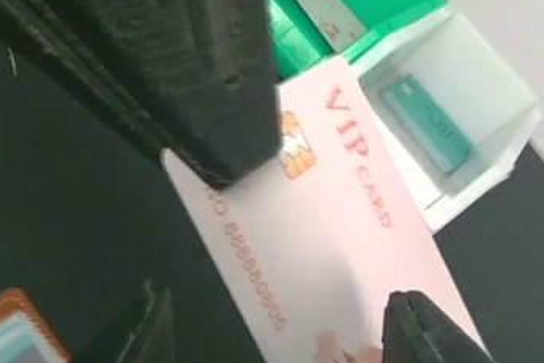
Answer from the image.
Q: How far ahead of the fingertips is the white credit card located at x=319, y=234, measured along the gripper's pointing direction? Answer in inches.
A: 0.8
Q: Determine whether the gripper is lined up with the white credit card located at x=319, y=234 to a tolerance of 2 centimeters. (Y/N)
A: Y.
